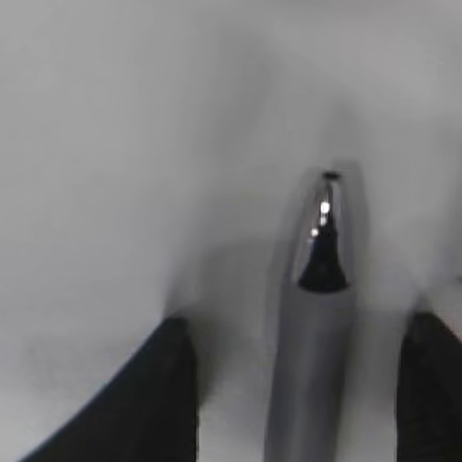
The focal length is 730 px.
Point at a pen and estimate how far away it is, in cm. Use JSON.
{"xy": [318, 294], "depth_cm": 10.5}
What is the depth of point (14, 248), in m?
0.110
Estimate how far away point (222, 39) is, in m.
0.097
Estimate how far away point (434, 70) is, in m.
0.099
